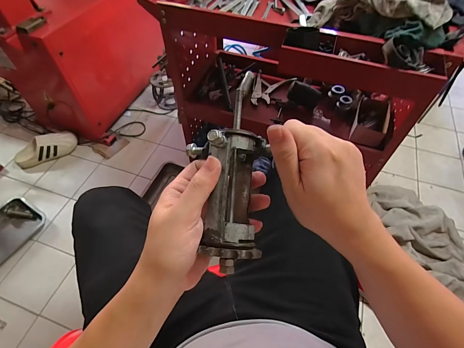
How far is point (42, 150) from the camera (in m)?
1.171
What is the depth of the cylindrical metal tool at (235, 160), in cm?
24.0
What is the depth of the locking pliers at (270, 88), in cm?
95.4
